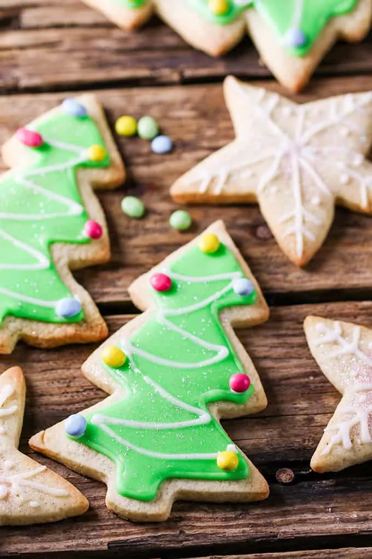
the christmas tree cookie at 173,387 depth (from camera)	33.5 centimeters
